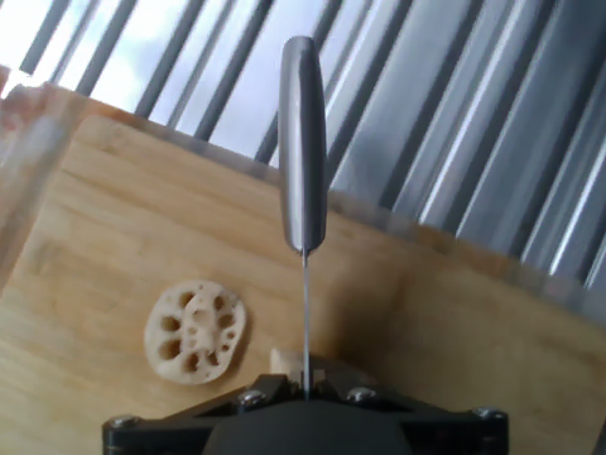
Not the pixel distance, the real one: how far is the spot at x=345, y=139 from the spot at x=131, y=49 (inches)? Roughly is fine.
Around 6 inches.

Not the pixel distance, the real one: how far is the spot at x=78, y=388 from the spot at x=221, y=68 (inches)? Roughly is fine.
Around 8 inches.

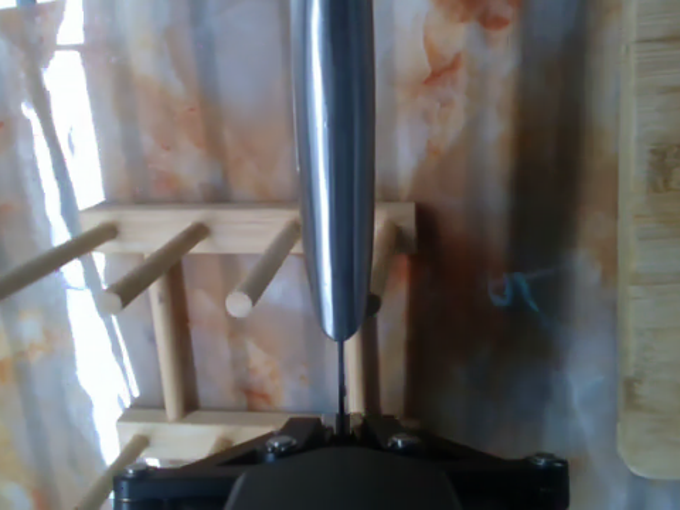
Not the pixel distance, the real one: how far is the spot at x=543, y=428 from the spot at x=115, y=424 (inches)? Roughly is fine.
Around 9 inches.

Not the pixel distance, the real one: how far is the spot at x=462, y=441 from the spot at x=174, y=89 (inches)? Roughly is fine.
Around 9 inches.

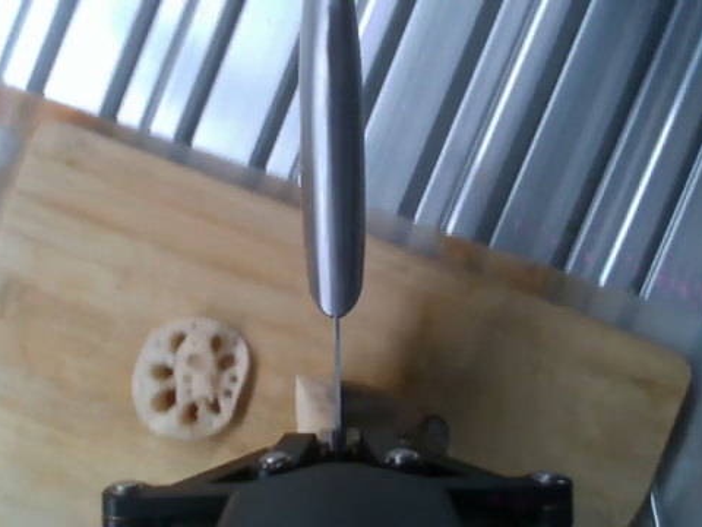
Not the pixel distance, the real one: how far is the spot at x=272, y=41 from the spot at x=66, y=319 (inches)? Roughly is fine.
Around 7 inches.

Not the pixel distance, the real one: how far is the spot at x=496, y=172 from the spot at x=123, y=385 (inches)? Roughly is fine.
Around 8 inches.

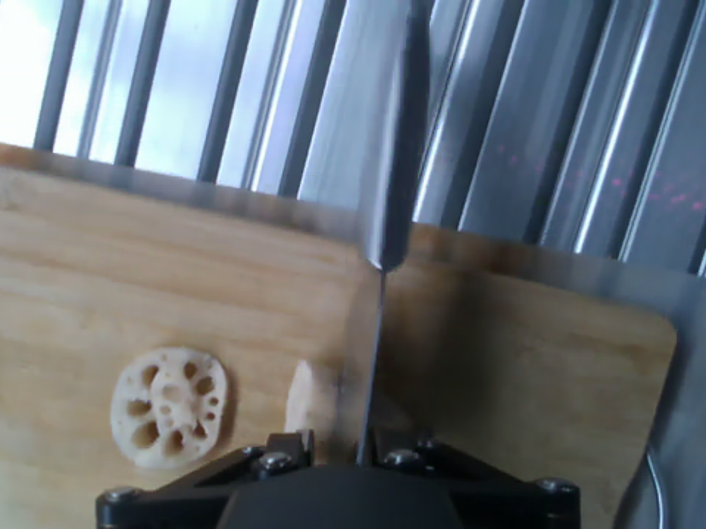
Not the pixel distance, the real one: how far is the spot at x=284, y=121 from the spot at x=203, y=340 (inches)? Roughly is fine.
Around 4 inches.

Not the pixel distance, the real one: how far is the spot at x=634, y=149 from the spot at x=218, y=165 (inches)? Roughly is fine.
Around 8 inches.

